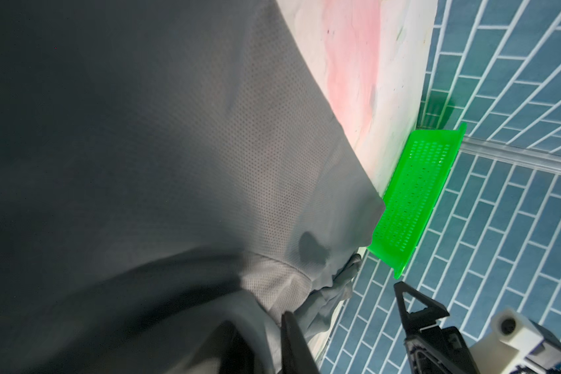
**Question:** how to center the jaws on the grey cloth @ column 200, row 149? left or right, up or down, how much
Write numbers in words.
**Answer:** one inch left; three inches up

